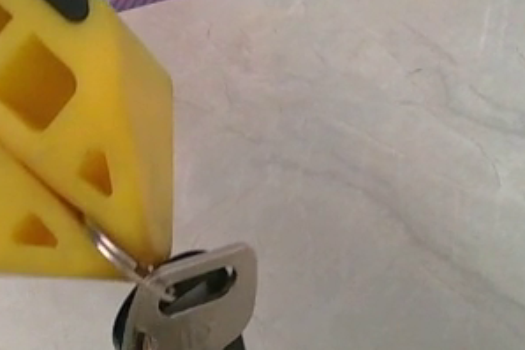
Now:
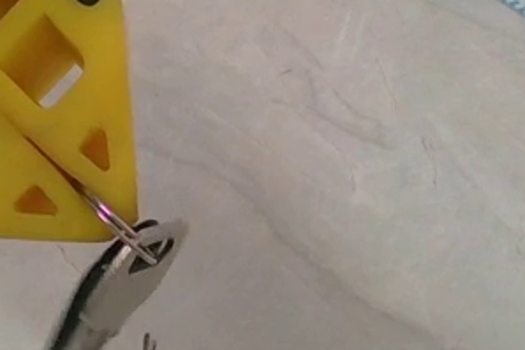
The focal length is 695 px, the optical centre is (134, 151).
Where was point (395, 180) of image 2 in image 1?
out of view
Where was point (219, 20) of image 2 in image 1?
[341, 27]
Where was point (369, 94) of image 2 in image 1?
[509, 84]
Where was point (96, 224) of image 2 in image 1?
moved
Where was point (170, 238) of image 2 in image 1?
moved
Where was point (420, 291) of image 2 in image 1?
out of view
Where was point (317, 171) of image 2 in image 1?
[456, 170]
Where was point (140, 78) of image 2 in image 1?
[263, 95]
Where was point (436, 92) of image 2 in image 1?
out of view
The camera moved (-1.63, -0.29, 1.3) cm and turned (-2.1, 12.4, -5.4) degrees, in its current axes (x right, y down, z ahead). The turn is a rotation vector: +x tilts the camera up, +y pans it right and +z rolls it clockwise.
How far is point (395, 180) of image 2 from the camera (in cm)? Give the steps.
Same point in image 1: out of view, so can't triangulate
Depth ≈ 44.6 cm
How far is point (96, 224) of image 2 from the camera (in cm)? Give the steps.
Same point in image 1: it moved, so can't triangulate
Depth ≈ 10.7 cm
